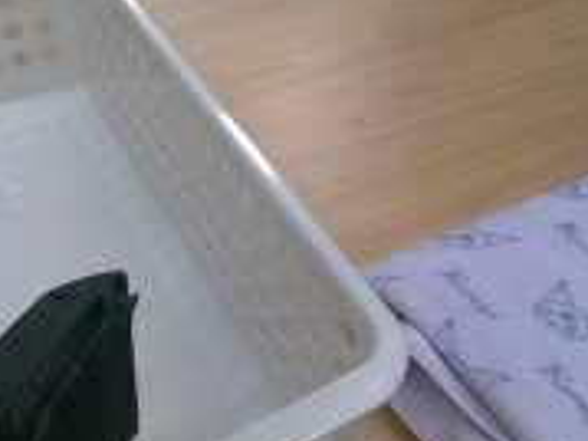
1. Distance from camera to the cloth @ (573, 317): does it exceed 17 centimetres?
yes
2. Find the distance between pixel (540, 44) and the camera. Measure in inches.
17.4 inches
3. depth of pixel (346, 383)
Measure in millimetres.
158 millimetres
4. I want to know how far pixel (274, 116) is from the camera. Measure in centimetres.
37.4 centimetres
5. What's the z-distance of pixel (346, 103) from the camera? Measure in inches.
15.2 inches
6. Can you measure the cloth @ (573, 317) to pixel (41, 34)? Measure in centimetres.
27.9 centimetres
